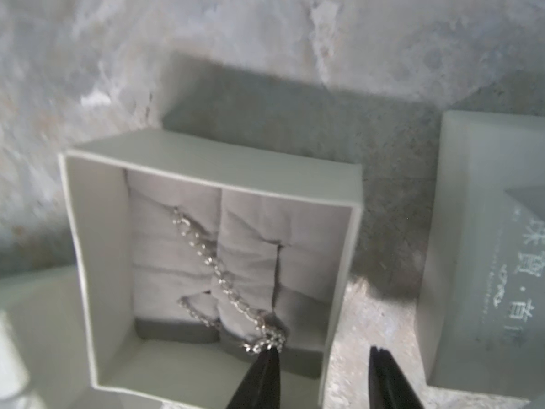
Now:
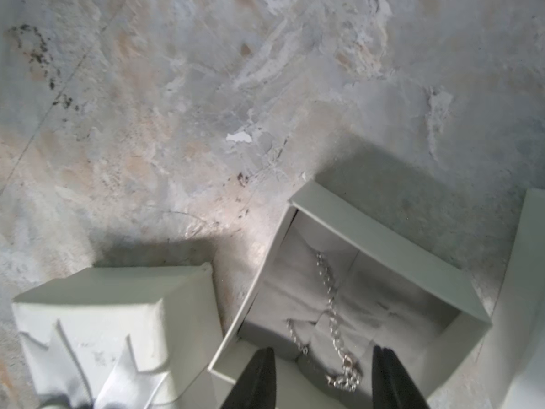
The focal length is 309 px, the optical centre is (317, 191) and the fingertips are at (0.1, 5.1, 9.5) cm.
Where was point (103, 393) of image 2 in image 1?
out of view
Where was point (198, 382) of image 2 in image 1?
[85, 400]
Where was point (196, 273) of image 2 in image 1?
[70, 274]
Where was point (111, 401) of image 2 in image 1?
out of view
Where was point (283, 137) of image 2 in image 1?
[147, 91]
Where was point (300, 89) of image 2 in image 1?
[153, 25]
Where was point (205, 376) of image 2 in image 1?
[95, 392]
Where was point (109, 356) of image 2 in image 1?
out of view
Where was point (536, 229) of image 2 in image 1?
[452, 159]
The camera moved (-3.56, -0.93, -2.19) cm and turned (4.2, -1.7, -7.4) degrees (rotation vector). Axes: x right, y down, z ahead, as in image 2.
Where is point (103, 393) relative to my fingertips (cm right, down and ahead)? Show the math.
Match in image 1: out of view, so can't triangulate
Depth ≈ 11.9 cm
Right of the camera ≈ -8.3 cm
Down from the camera ≈ 7.3 cm
Offset = (right, down, depth) - fingertips = (-8.3, 7.3, 11.9) - (0.1, 5.1, 9.5) = (-8.4, 2.2, 2.4) cm
Between the fingers? no
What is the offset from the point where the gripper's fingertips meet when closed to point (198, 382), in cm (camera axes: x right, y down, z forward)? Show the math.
Match in image 1: (85, 400)
Lens distortion: small
With the camera's turn undone = (85, 400) rotated by (-4.2, 1.7, 7.4) degrees = (61, 396)
Parallax in x = 61 - 198 = -137 px
Pixels from centre = 61 - 317 = -256 px
Depth = (focal length × move right - pixels from centre × move ahead) / parallax = (309 × (-3.56) - (-256) × (-2.19)) / (-137) = (-1100.04 - 560.64) / (-137) = -1660.68 / (-137) = 12.1 cm
Right of the camera ≈ -4.7 cm
Down from the camera ≈ 7.0 cm
Offset = (right, down, depth) - fingertips = (-4.7, 7.0, 12.1) - (0.1, 5.1, 9.5) = (-4.8, 1.9, 2.6) cm
Between the fingers? no
